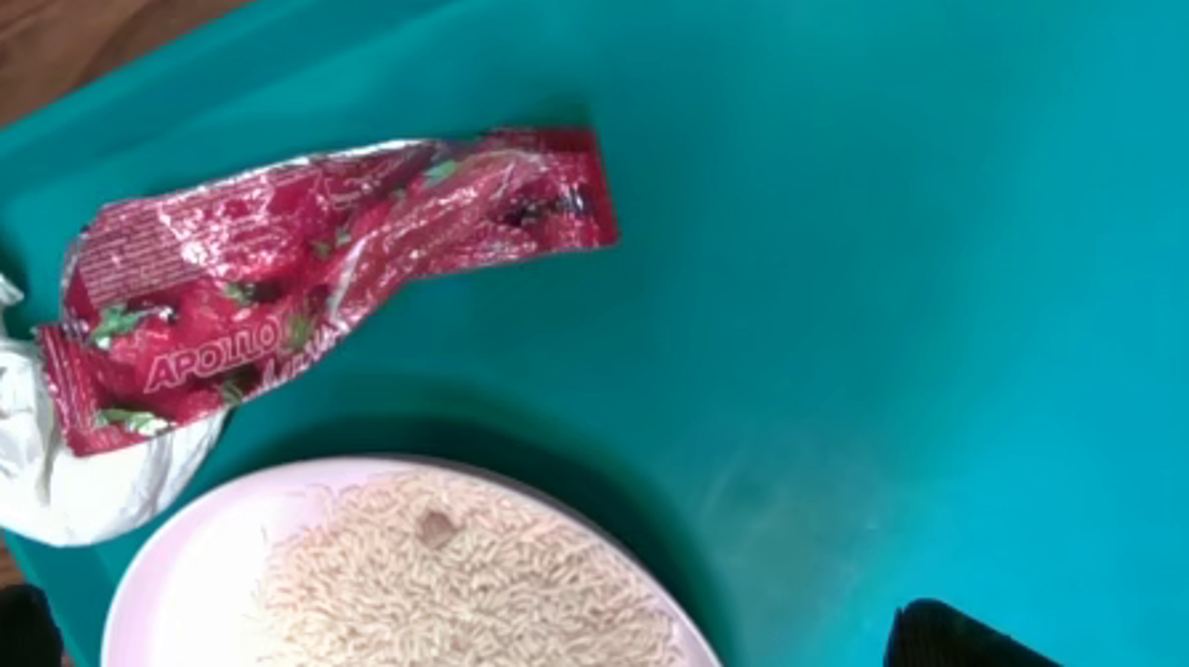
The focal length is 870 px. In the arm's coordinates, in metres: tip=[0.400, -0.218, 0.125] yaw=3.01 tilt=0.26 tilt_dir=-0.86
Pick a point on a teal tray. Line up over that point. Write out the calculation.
Teal tray: pixel (926, 368)
Where the gripper would land: (571, 325)
Gap right in the picture ~ 0.083 m
Gap up in the picture ~ -0.004 m
Picture right, in the arm's axes = (cos(yaw), sin(yaw)) = (cos(3.01), sin(3.01)) = (-0.991, 0.131)
Picture up, in the arm's axes = (-sin(yaw), cos(yaw)) = (-0.131, -0.991)
Move = gap right * picture right + gap up * picture up = 0.083 * (-0.991, 0.131) + (-0.004) * (-0.131, -0.991) = (-0.082, 0.015) m
New position = tip + move = (0.400, -0.218) + (-0.082, 0.015) = (0.318, -0.203) m
Distance to move = sqrt((-0.082)**2 + 0.015**2) = 0.083 m
Lined up before the move (within 0.02 m)? 0.083 >= 0.02, so no
